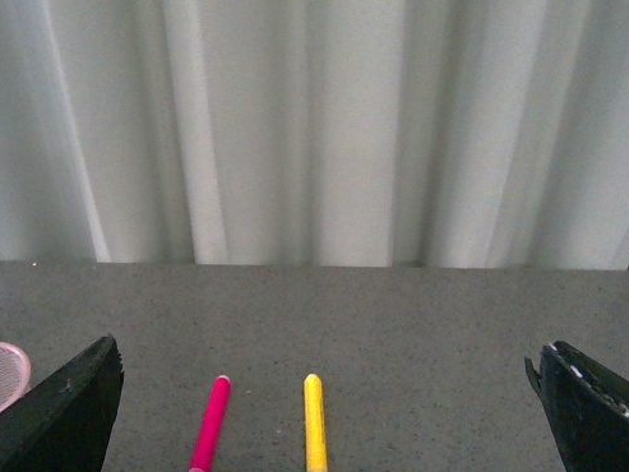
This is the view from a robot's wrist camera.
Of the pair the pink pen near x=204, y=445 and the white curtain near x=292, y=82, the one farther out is the white curtain.
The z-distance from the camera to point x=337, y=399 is 17.8 in.
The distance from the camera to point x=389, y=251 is 26.0 in.
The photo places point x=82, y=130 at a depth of 21.5 in.
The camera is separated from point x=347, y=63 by 21.1 in.
